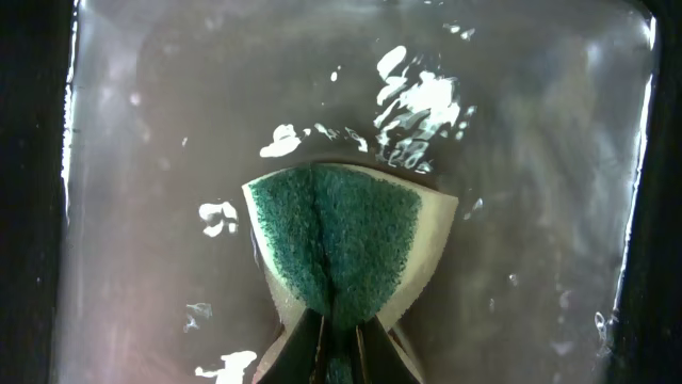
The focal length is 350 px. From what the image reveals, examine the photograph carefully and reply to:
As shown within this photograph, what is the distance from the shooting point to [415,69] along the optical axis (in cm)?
10.1

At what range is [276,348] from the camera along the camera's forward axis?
0.10 meters

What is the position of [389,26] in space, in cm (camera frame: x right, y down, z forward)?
(1.5, -4.8, 10.1)

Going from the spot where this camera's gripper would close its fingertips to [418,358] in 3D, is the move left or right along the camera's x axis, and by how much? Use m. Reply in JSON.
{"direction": "right", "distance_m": 0.025}

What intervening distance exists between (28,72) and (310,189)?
0.09 metres

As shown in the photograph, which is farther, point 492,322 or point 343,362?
point 492,322

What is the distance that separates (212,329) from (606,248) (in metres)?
0.12

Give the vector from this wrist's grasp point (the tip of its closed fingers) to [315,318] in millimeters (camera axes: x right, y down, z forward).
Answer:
(-5, -5, -15)

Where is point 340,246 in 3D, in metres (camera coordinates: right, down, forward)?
(0.001, 0.014, 0.086)

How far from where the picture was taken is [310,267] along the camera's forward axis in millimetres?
87

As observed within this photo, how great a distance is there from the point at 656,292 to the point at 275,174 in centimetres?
10.7

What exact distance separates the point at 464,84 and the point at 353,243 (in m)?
0.06

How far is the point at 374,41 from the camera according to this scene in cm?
10.1

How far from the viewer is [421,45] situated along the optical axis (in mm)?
100

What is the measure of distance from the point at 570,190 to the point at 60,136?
0.16m

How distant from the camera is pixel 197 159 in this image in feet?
0.35

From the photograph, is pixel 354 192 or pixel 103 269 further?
pixel 103 269

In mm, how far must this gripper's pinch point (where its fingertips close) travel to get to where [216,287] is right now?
41

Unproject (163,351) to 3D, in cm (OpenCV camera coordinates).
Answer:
(-5.7, 5.3, 11.3)

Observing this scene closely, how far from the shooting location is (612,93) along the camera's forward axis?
9.7 cm

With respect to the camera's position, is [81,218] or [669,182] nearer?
[669,182]

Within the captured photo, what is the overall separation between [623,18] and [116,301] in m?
0.17

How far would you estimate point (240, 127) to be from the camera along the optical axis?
0.11 meters

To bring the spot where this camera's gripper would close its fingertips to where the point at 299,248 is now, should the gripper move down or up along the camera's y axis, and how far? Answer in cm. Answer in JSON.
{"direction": "up", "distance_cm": 2.0}

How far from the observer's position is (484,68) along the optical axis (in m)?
0.10
